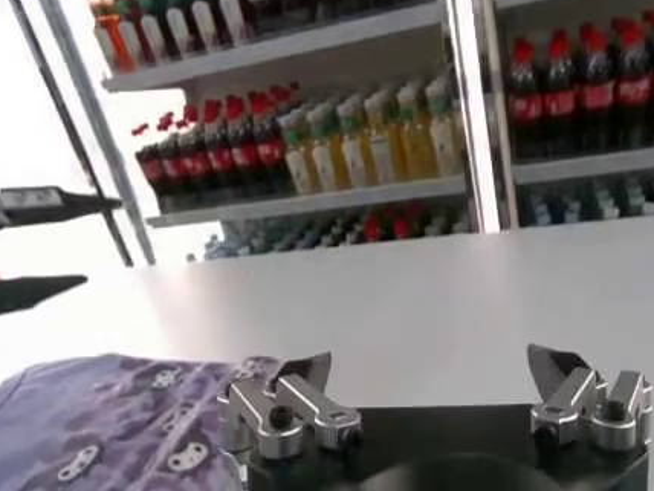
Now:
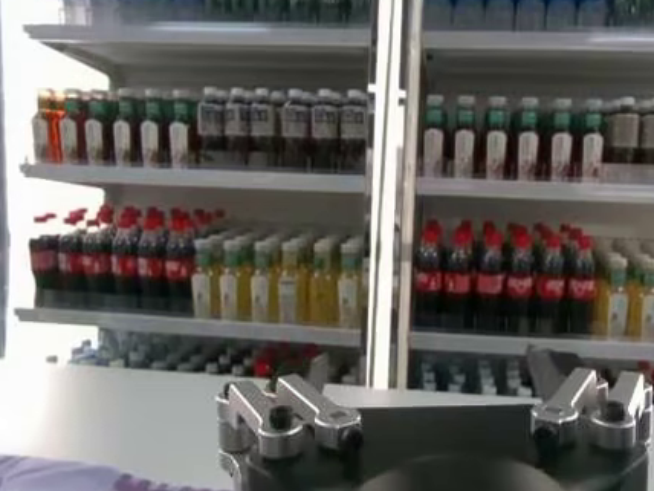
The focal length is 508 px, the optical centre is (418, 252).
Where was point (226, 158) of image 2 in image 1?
[285, 21]
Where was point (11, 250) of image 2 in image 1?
[126, 165]
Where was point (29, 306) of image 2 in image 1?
[156, 214]
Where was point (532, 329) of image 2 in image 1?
[650, 138]
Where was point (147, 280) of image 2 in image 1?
[246, 169]
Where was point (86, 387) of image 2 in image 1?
[221, 279]
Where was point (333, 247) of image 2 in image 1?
[417, 93]
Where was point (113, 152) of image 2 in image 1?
[176, 45]
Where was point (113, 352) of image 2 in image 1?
[238, 241]
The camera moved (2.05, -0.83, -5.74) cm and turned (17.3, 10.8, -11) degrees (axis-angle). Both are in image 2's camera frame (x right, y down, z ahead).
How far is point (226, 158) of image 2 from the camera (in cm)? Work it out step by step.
Same point in image 1: (285, 21)
Lens distortion: small
Without the rotation = (285, 21) rotated by (-17.3, -10.8, 11) degrees = (226, 151)
Disparity in y = 151 − 158 = -7 px, too small to triangulate
Depth by eye ≈ 125.1 cm
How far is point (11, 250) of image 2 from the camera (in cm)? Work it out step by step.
Same point in image 1: (126, 165)
Lens distortion: small
Without the rotation = (126, 165) rotated by (-17.3, -10.8, 11) degrees = (2, 247)
Disparity in x = 2 − 11 = -9 px, too small to triangulate
Depth by eye ≈ 195.8 cm
